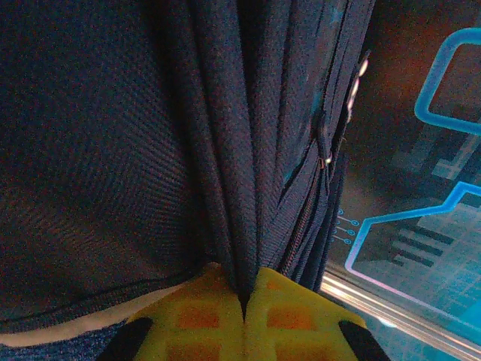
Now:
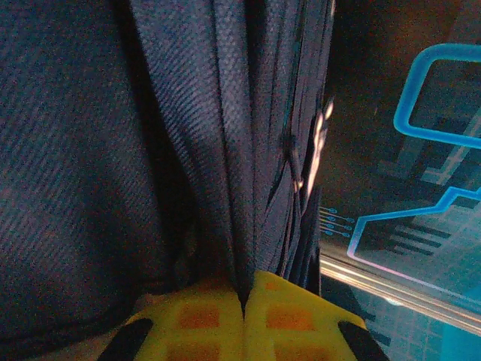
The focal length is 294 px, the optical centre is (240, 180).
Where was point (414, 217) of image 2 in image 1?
[420, 219]
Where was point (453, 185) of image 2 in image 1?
[462, 180]
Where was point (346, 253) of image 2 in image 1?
[344, 265]
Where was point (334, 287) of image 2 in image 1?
hidden
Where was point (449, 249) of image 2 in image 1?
[450, 258]
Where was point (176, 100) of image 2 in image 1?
out of view
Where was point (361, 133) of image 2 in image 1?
[381, 120]
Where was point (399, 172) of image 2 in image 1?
[412, 165]
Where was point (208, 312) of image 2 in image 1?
on the gripper
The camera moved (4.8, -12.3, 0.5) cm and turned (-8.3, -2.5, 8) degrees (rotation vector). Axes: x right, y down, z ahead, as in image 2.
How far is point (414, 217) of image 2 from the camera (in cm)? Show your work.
Same point in image 1: (420, 219)
Lens distortion: small
Without the rotation = (420, 219) rotated by (8.3, 2.5, -8) degrees = (438, 150)
Disparity in y = 150 - 217 = -67 px
Pixels from centre = 150 - 180 = -30 px
Depth = (focal length * move down - pixels from centre * move ahead) / disparity = (294 * (-12.3) - (-30) * 0.5) / (-67) = (-3616.2 - (-15)) / (-67) = -3601.2 / (-67) = 53.7 cm
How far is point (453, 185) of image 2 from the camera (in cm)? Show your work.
Same point in image 1: (462, 180)
Lens distortion: small
Without the rotation = (462, 180) rotated by (8.3, 2.5, -8) degrees = (482, 103)
Disparity in y = 103 - 185 = -82 px
Pixels from centre = 103 - 180 = -77 px
Depth = (focal length * move down - pixels from centre * move ahead) / disparity = (294 * (-12.3) - (-77) * 0.5) / (-82) = (-3616.2 - (-38.5)) / (-82) = -3577.7 / (-82) = 43.6 cm
